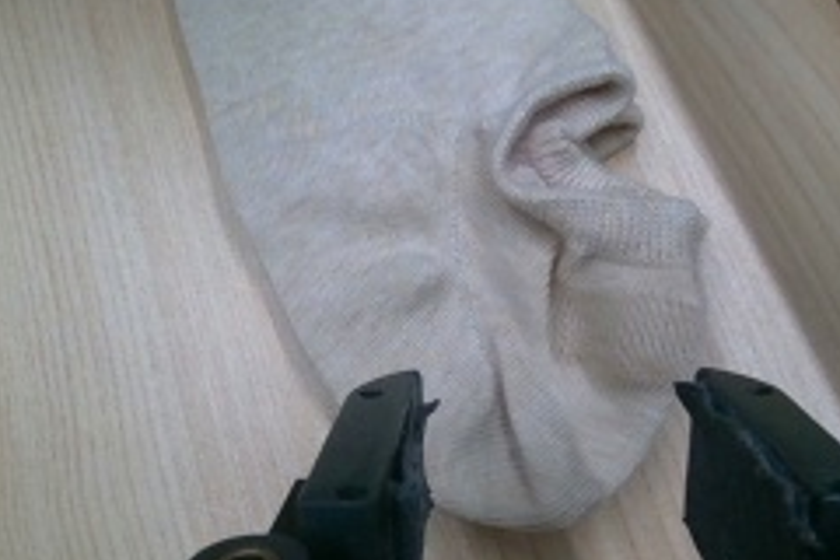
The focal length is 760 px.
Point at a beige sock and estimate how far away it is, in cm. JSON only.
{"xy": [414, 78], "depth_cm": 16.9}
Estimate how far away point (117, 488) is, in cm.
14.7
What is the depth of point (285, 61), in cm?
17.1
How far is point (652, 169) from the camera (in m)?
0.16
